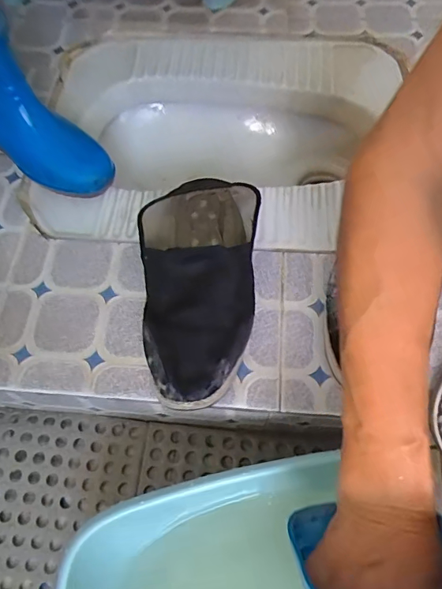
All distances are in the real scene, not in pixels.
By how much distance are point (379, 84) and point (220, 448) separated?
1.764ft

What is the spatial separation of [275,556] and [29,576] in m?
0.253

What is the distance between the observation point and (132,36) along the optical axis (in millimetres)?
777

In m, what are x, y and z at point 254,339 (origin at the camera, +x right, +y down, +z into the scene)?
(0.035, 0.046, 0.474)

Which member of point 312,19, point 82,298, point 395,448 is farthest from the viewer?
point 312,19

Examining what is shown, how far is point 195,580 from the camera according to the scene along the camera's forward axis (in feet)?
1.407

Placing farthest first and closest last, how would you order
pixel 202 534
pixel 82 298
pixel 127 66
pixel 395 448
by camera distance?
1. pixel 127 66
2. pixel 82 298
3. pixel 202 534
4. pixel 395 448

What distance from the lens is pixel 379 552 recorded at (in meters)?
0.275

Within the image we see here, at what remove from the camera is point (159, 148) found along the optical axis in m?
0.753

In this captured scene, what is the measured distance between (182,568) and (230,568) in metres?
0.046

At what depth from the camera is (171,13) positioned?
30.93 inches

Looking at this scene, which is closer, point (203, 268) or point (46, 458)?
point (203, 268)

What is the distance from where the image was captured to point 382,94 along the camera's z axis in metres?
0.652

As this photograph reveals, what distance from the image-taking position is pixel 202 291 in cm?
44.5

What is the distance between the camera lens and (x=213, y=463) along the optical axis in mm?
512

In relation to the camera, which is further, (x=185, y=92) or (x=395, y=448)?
(x=185, y=92)

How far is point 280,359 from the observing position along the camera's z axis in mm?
457

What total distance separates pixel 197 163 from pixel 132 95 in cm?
14.4

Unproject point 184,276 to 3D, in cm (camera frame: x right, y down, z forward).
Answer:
(-3.6, -1.7, 44.8)

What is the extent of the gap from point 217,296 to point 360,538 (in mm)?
238

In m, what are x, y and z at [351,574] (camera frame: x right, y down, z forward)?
(0.080, 0.171, 0.280)

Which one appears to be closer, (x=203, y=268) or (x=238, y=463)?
(x=203, y=268)

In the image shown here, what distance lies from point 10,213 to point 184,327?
0.978 feet
